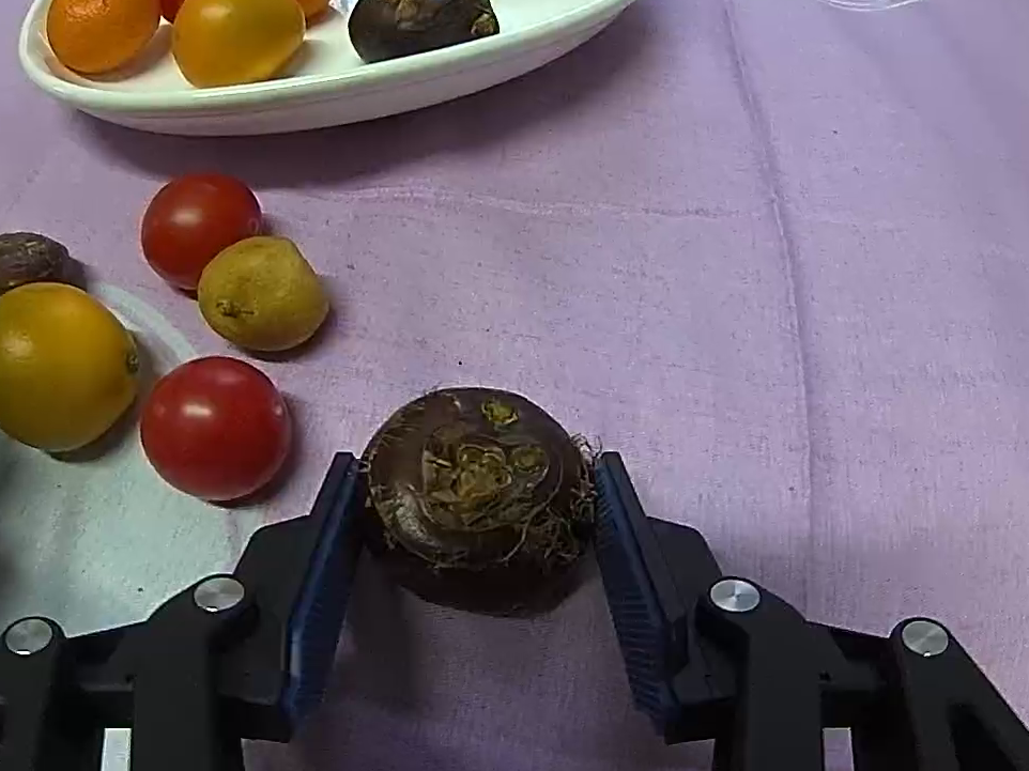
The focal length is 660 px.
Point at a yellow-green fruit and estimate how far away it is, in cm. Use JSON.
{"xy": [261, 292], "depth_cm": 13.3}
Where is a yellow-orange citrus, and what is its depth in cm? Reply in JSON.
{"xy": [52, 367], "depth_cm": 11.5}
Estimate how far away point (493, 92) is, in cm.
19.8
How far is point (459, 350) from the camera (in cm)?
14.6
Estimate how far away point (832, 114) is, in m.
0.186
